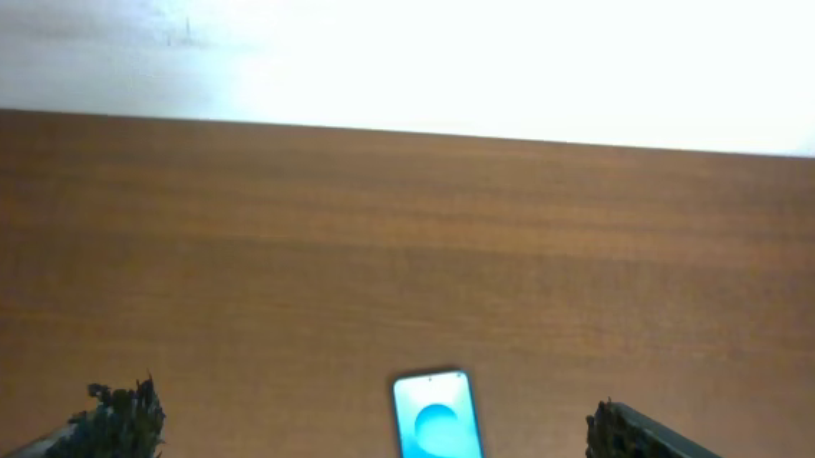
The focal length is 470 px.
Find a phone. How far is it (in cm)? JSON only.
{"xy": [435, 411], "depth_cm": 43.8}
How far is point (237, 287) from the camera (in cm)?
48.1
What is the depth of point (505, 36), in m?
0.41
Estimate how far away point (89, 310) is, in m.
0.47
